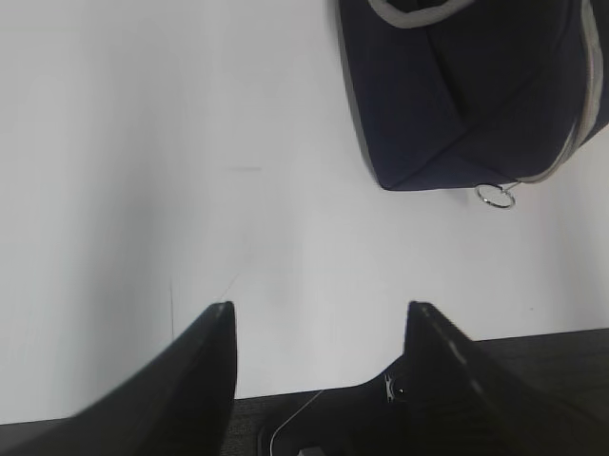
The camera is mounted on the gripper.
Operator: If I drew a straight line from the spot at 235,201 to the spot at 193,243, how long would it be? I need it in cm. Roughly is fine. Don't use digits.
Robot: Five centimetres.
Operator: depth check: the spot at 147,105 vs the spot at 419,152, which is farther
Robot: The spot at 147,105.
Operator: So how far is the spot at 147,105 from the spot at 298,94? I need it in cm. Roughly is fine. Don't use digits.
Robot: Thirteen centimetres.
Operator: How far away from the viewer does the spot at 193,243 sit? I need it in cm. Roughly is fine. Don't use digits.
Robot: Thirty-seven centimetres.
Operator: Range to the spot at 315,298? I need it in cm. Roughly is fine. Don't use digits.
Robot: Thirty-seven centimetres.
